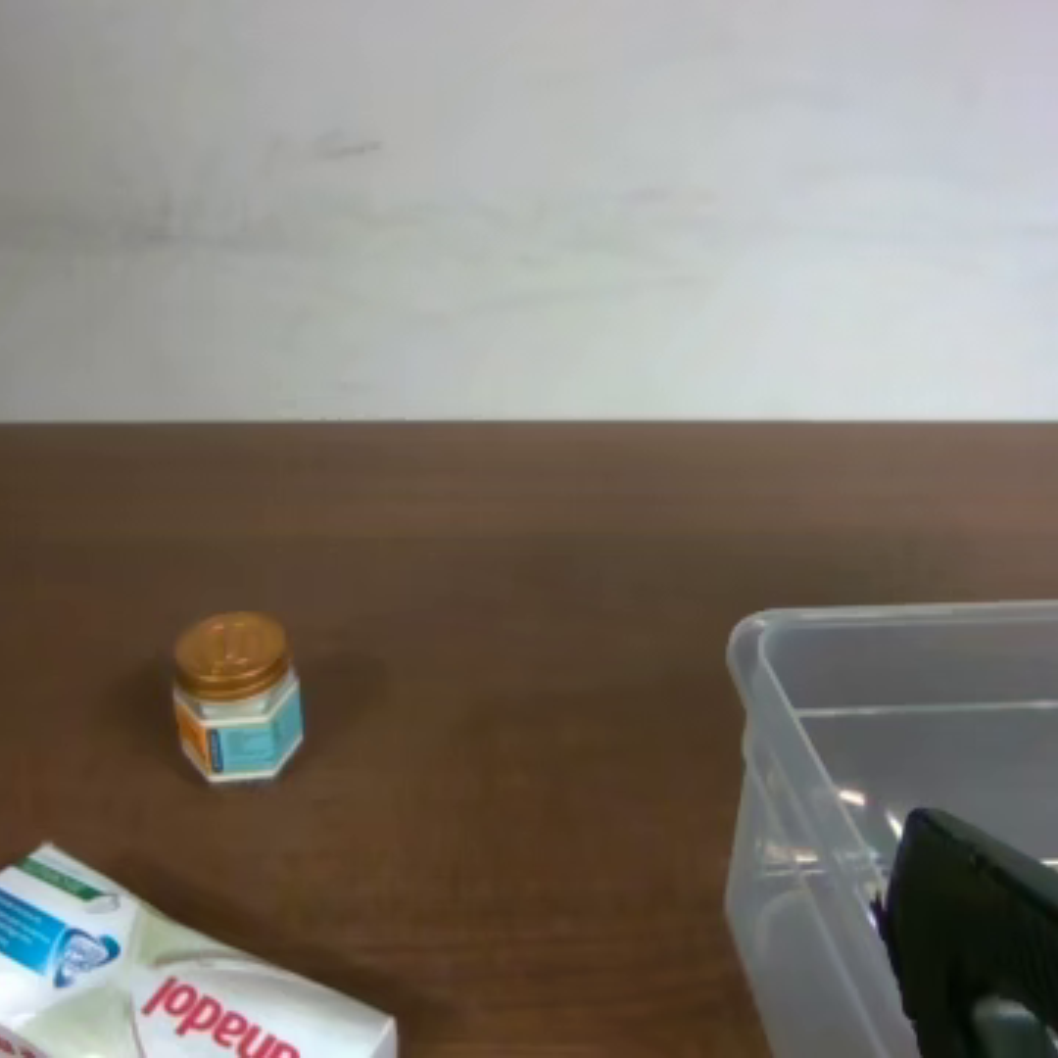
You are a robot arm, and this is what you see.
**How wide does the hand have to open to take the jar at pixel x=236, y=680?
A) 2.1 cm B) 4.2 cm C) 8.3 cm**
B

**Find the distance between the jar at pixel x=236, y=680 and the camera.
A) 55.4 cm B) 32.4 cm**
B

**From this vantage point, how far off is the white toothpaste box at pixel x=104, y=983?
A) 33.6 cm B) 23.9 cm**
B

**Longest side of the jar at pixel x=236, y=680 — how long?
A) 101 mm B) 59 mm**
B

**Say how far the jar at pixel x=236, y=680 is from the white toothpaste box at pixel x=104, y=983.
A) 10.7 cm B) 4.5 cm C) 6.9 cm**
A

